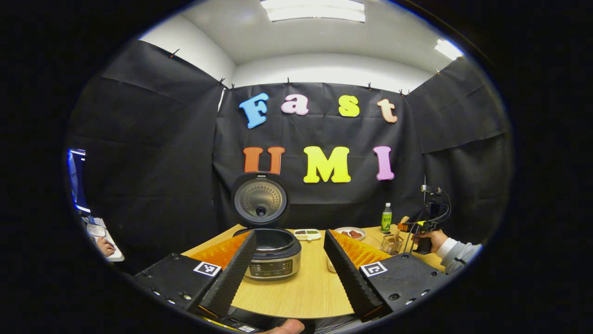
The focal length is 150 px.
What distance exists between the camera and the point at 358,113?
1028mm

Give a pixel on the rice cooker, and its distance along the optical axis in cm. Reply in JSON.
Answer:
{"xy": [273, 252], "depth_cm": 34.5}

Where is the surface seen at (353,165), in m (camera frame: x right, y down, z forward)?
(0.408, -0.028, 0.982)

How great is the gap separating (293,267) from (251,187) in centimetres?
34.2

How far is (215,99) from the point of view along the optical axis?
3.183 ft

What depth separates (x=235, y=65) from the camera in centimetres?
153.7

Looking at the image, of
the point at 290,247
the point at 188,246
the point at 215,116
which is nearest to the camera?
the point at 290,247

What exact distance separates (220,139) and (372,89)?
140.3 cm

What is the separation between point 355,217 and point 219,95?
5.040 feet

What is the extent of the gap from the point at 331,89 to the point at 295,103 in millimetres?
357

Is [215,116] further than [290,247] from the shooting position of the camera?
Yes

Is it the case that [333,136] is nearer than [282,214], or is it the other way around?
[282,214]

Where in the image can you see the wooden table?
(305, 287)

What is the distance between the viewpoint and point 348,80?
3.861ft

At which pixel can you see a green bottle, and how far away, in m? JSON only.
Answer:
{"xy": [387, 217], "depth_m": 0.660}

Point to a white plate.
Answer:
[350,233]

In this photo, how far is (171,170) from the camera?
2.197 ft

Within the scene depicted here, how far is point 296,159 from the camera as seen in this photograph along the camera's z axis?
3.317 ft

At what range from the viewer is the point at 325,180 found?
38.65 inches

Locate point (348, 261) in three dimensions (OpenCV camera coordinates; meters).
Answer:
(0.039, 0.077, 0.085)

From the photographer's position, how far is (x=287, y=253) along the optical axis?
345 millimetres

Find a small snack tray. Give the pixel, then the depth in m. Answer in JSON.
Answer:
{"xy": [306, 234], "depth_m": 0.748}
